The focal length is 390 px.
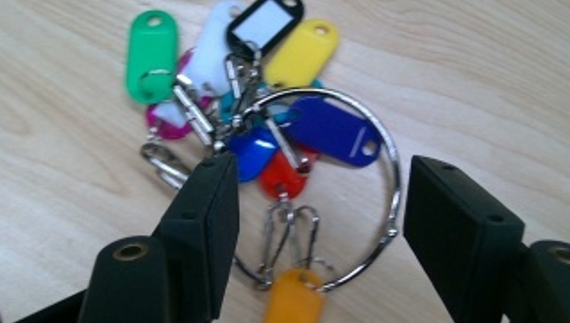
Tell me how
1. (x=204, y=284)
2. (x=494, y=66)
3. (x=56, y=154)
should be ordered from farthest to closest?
(x=494, y=66), (x=56, y=154), (x=204, y=284)

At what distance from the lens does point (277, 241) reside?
168 millimetres

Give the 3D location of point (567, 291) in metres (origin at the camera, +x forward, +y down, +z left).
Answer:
(0.059, 0.020, -0.044)

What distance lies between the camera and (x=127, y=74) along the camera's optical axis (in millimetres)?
170

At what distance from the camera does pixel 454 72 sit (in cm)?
19.6

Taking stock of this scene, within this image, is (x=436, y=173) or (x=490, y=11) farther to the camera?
(x=490, y=11)

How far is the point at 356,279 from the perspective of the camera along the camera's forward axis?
170 millimetres

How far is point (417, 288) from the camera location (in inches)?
6.79

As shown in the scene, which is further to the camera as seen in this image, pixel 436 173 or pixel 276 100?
pixel 276 100

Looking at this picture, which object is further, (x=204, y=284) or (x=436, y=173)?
(x=436, y=173)

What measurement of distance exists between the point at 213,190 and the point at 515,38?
197 mm

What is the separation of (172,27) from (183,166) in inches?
2.53

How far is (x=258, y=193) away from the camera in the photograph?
0.565 ft

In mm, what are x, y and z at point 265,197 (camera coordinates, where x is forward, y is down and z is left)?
(172, 16, 9)

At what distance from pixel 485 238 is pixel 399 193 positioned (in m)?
0.103

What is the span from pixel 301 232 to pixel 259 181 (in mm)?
29

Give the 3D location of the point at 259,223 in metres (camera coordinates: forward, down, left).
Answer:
(0.170, 0.027, 0.011)

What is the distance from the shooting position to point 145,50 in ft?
0.568

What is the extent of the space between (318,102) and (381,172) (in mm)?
45

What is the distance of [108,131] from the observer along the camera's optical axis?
6.73 inches

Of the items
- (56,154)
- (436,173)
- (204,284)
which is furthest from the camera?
(56,154)

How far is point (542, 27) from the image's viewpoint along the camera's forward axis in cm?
20.8
